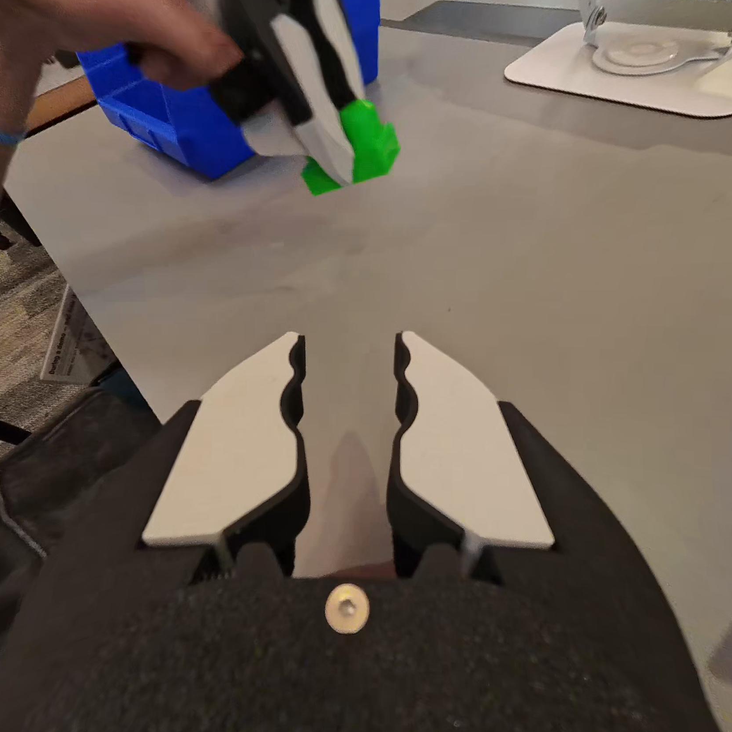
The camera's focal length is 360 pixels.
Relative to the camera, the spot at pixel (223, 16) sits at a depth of fifteen centimetres.
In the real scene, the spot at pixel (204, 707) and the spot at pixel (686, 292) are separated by thirty centimetres, point to point.
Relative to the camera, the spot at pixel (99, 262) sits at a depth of thirty-two centimetres.
